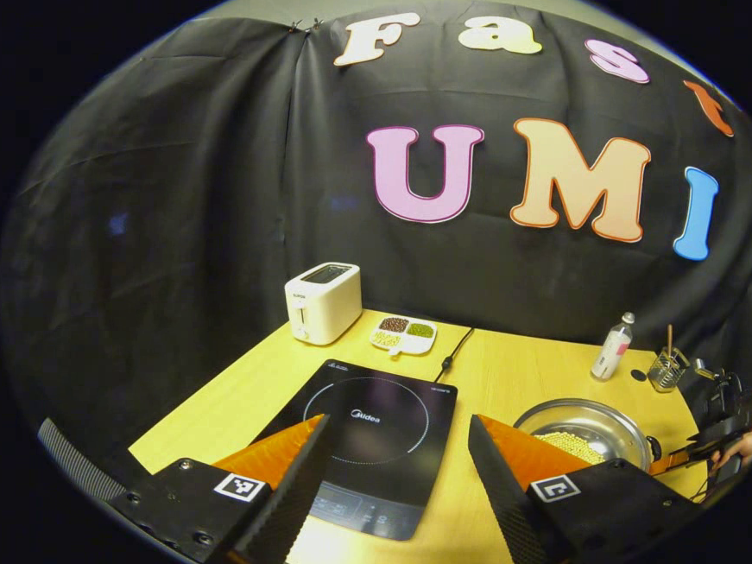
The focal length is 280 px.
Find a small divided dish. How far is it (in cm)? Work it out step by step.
Position in the image: (404, 333)
Endpoints: (373, 331), (433, 342)
Size in the image = √((433 - 373)² + (342 - 331)²) = 61 px
Actual size ≈ 15.3 cm
Distance = focal length · actual size / size in the image = 280 · 15.3 / 61 = 70.2 cm
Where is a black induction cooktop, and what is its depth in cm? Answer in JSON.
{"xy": [388, 409], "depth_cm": 40.6}
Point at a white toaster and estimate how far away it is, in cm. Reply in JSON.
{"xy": [323, 290], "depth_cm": 59.4}
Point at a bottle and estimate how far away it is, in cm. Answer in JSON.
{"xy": [619, 338], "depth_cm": 44.8}
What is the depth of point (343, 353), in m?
0.62
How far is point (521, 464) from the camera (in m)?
0.09
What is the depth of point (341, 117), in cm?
61.2
